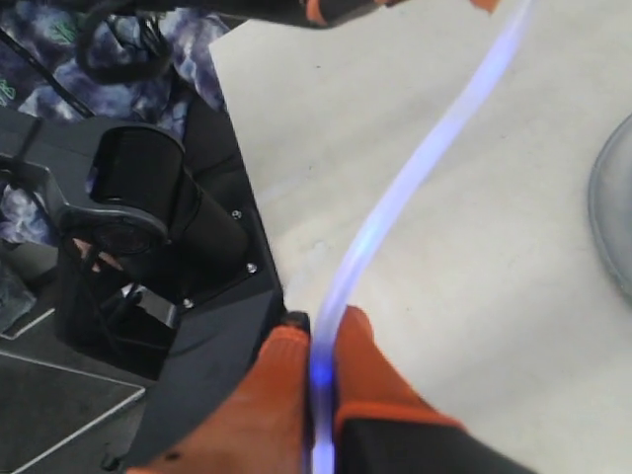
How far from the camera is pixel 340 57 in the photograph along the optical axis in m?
0.626

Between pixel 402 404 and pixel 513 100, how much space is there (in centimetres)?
45.3

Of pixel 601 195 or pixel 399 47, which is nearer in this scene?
pixel 601 195

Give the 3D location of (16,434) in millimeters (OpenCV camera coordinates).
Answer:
(-1079, 786, 1774)

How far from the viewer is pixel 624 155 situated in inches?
15.09

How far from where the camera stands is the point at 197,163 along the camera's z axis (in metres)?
1.340

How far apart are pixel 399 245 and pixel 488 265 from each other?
0.078 m

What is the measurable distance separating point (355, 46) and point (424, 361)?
16.37 inches

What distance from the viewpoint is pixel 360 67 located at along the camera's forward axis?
595mm

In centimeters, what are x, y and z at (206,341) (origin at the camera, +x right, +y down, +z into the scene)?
(-10.2, 11.7, 46.4)

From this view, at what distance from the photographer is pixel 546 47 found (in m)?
0.489

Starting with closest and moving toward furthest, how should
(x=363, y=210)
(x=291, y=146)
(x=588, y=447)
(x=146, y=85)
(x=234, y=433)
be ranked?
1. (x=234, y=433)
2. (x=588, y=447)
3. (x=363, y=210)
4. (x=291, y=146)
5. (x=146, y=85)

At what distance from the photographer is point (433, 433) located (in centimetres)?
6.9

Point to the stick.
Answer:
[395,189]

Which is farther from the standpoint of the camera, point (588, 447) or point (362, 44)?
point (362, 44)

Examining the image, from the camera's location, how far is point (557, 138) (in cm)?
42.7

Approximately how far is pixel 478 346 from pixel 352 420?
1.030 ft

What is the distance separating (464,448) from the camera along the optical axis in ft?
0.213
